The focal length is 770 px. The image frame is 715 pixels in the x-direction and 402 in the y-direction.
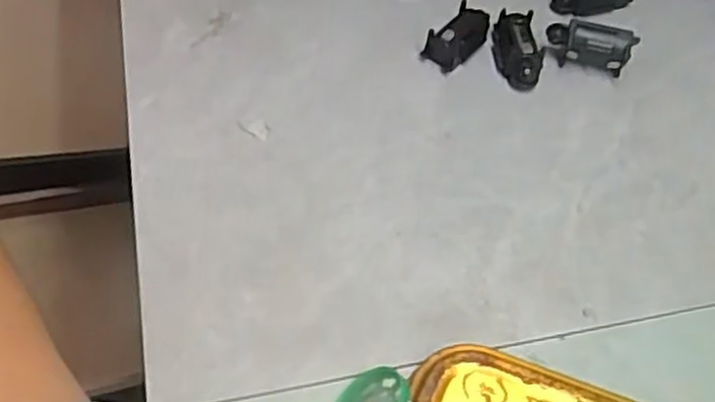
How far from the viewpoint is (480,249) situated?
0.268 metres

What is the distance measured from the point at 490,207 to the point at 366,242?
1.91 inches

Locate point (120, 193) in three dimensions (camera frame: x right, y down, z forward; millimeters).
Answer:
(-281, -9, 926)

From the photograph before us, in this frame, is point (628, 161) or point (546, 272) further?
point (628, 161)

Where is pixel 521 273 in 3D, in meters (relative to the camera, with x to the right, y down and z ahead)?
(0.056, 0.025, 0.263)

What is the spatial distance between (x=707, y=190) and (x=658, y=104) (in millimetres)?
43

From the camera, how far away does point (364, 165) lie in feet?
0.937

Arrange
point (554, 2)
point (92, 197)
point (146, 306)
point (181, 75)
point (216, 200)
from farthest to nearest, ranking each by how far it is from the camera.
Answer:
point (92, 197), point (554, 2), point (181, 75), point (216, 200), point (146, 306)

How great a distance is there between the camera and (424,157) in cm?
29.1

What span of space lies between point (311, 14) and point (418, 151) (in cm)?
8.8

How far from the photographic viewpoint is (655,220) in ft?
0.925

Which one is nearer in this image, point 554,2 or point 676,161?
point 676,161

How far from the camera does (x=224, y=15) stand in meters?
0.331

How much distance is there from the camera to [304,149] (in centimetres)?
28.8

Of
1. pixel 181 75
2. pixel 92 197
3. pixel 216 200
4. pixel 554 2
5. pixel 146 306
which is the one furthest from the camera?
pixel 92 197

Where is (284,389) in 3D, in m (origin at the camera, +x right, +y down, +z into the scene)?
(-0.022, 0.057, 0.236)

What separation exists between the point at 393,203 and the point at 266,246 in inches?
1.89

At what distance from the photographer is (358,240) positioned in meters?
0.267

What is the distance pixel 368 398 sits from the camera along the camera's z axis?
0.224 meters

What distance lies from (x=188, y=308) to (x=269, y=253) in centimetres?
3.2

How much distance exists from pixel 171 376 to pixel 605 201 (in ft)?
0.539

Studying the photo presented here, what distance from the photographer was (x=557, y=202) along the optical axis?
0.283 m

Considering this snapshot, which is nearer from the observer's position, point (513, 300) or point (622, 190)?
point (513, 300)
